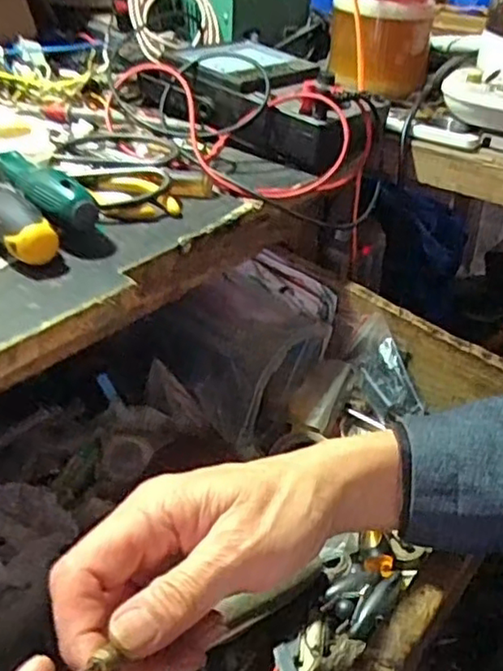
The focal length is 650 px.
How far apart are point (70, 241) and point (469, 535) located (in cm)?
28.1

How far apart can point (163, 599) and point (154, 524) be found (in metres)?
0.030

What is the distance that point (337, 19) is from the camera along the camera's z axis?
628mm

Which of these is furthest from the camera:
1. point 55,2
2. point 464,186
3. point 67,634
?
point 55,2

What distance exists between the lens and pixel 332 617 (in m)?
0.409

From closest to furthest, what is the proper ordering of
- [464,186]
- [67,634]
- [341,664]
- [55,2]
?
[67,634], [341,664], [464,186], [55,2]

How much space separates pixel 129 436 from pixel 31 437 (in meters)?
0.066

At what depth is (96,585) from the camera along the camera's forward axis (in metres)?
0.250

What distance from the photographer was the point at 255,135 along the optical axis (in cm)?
53.1

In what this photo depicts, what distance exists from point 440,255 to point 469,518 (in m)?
0.613

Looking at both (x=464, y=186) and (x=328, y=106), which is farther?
(x=464, y=186)

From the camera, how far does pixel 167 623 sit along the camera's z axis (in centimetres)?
24.7

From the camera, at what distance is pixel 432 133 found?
1.843 feet

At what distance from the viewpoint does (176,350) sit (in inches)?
20.59

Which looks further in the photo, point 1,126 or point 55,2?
point 55,2

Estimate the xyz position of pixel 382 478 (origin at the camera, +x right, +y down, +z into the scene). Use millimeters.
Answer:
(64, 69, 307)

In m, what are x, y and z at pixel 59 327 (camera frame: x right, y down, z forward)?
(-0.099, -0.003, 0.352)

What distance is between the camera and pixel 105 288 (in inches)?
14.74

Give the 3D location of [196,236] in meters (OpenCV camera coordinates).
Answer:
(-0.034, -0.063, 0.433)

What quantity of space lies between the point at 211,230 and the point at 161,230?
0.106 feet

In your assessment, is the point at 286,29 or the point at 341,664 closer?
the point at 341,664

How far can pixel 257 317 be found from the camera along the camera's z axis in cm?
54.6

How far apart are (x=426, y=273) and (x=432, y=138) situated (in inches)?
13.33
